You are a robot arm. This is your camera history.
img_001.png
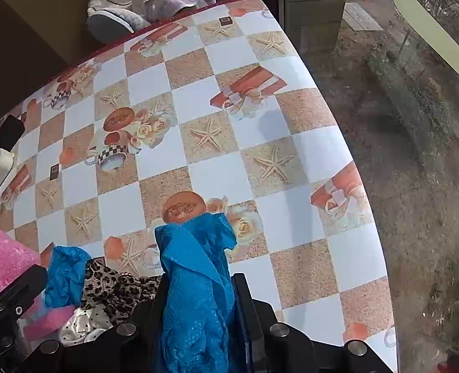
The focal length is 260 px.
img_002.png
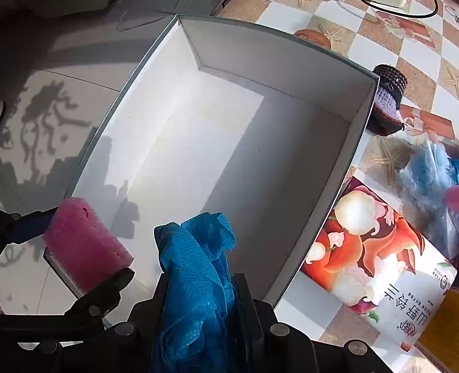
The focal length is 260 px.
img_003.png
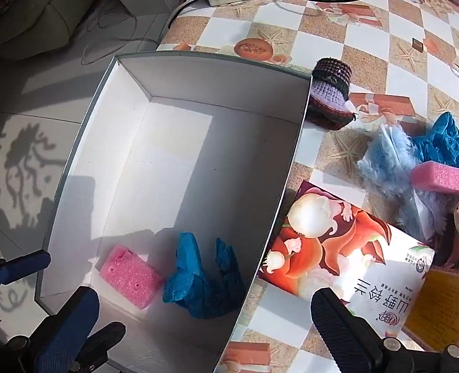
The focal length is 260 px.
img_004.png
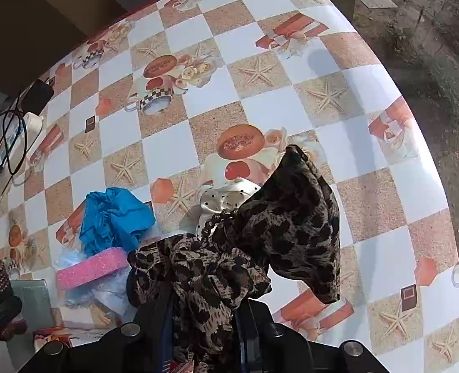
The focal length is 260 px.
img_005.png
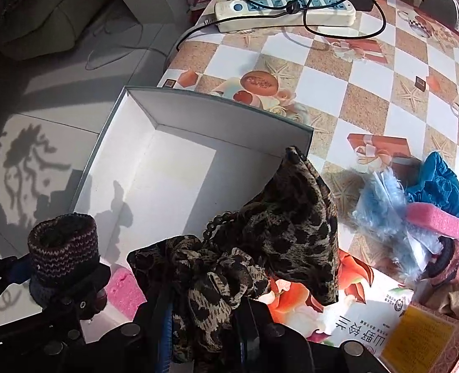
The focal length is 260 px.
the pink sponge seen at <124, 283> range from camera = 11.1 inches
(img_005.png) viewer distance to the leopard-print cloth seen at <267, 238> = 4.1 inches
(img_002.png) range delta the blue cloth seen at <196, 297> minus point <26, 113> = -43.8 inches
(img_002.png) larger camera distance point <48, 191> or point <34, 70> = point <34, 70>
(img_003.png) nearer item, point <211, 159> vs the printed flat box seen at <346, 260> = the printed flat box seen at <346, 260>
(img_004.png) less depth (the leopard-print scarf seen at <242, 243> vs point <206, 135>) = the leopard-print scarf seen at <242, 243>
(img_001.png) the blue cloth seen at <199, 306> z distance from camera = 3.3 inches
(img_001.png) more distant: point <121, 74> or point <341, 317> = point <121, 74>
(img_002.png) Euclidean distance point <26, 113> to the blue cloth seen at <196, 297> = 68.6 inches
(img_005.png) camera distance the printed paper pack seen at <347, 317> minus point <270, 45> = -5.8 inches
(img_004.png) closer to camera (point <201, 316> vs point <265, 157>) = point <201, 316>
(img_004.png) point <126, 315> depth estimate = 9.0 inches
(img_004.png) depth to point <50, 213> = 12.9 inches
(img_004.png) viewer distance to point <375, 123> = 9.9 inches
